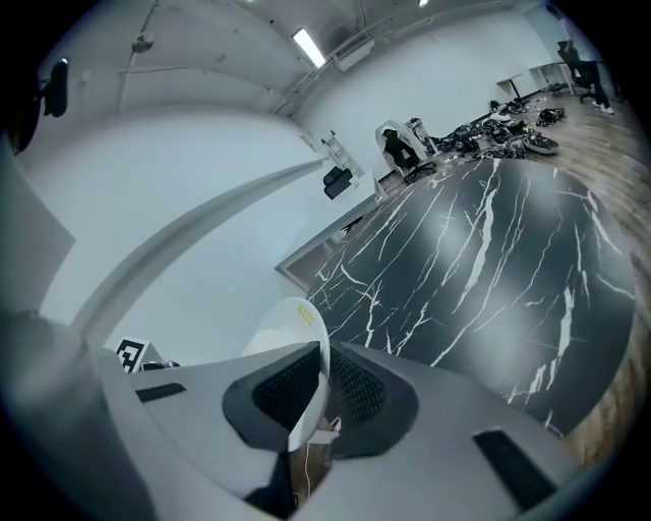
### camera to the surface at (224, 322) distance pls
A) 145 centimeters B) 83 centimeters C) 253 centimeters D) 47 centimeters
B

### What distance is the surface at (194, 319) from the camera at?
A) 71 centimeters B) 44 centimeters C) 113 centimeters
A

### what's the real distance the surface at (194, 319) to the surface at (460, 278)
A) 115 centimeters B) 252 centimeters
A

